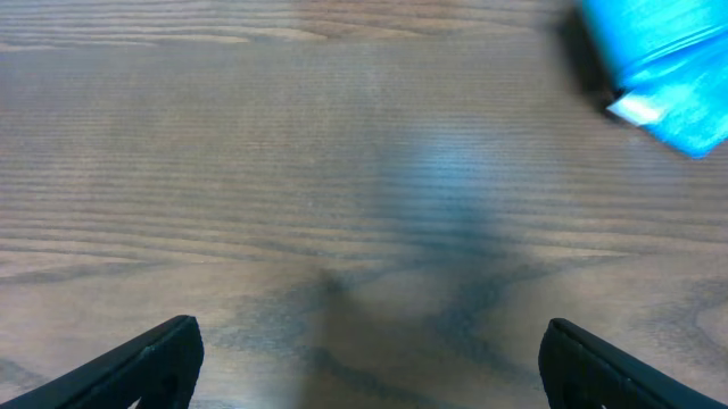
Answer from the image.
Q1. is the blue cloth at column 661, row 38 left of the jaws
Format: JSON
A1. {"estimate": false}

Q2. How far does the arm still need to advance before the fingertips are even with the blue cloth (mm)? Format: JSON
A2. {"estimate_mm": 149}

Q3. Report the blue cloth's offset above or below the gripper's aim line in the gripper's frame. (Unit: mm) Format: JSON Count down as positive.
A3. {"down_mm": -66}

